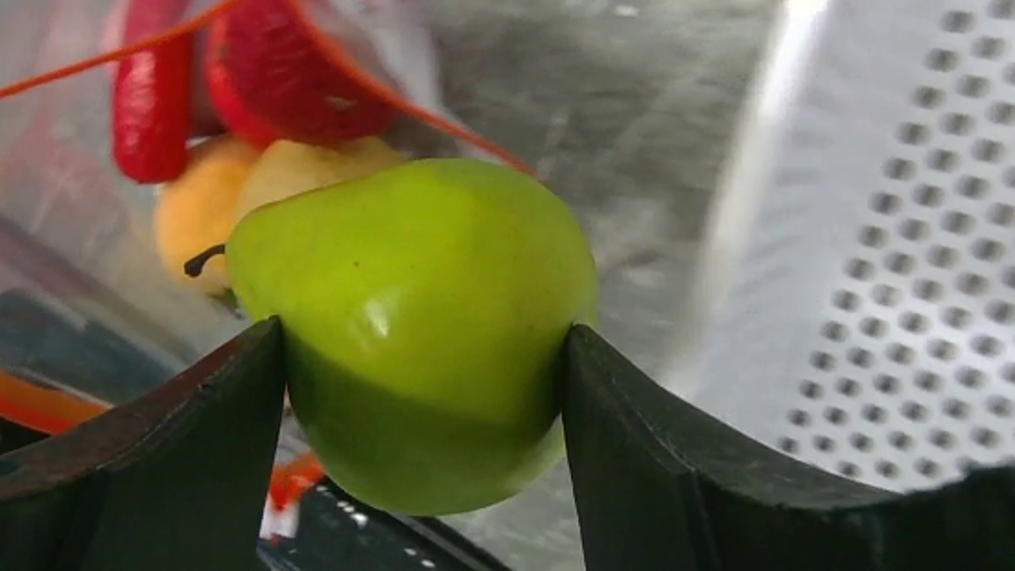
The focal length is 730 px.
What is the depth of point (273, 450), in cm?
13.2
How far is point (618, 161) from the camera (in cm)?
28.8
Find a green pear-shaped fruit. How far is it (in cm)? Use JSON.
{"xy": [426, 282], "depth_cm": 12.9}
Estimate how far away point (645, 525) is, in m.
0.080
